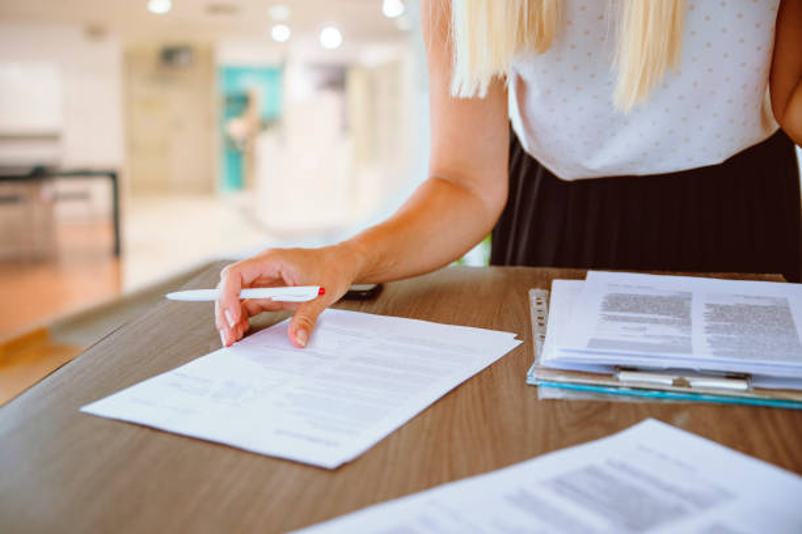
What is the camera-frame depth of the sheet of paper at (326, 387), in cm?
52.4
